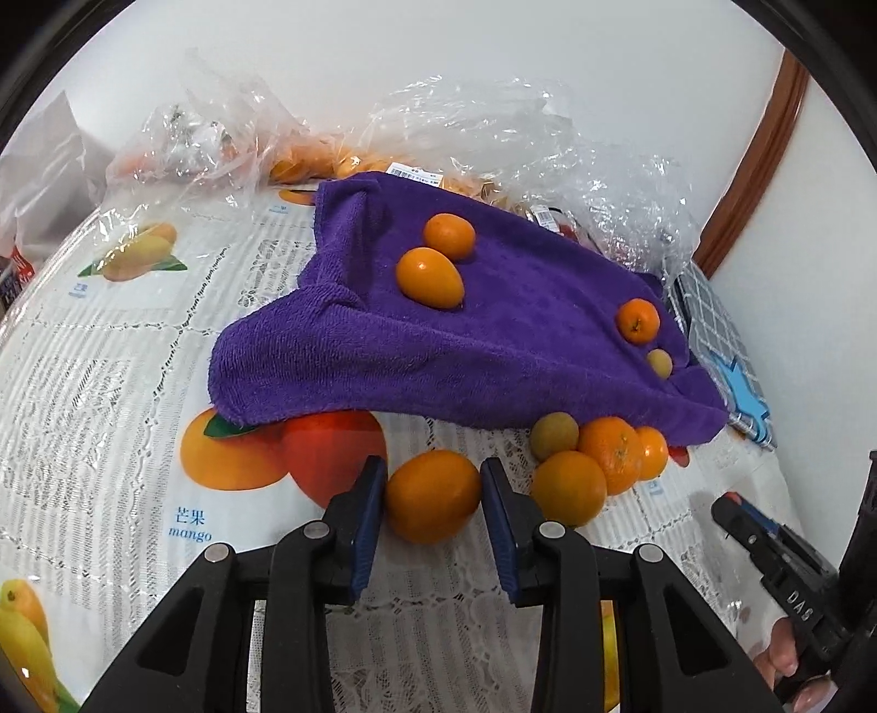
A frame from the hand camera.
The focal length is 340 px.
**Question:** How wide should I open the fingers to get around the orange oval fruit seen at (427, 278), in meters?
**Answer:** 0.043 m

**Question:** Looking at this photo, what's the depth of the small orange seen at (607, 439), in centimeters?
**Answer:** 14.5 cm

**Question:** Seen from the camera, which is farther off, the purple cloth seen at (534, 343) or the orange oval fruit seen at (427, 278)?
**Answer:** the purple cloth

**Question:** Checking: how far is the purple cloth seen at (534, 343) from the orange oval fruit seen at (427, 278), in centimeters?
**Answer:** 8.4 cm

